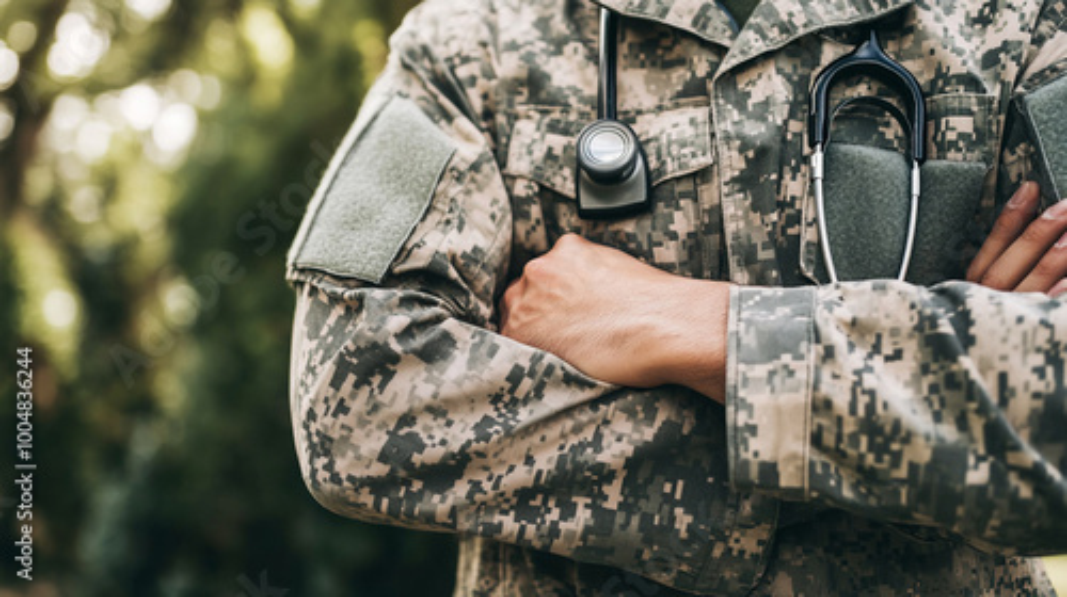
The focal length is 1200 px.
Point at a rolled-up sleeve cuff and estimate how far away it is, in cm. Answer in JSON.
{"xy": [771, 389], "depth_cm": 64.7}
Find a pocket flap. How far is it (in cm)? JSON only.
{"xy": [562, 133], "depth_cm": 77.8}
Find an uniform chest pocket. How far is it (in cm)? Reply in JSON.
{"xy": [630, 235], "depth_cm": 76.3}
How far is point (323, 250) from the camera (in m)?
0.76
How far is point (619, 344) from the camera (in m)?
0.71
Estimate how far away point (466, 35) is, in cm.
80.9
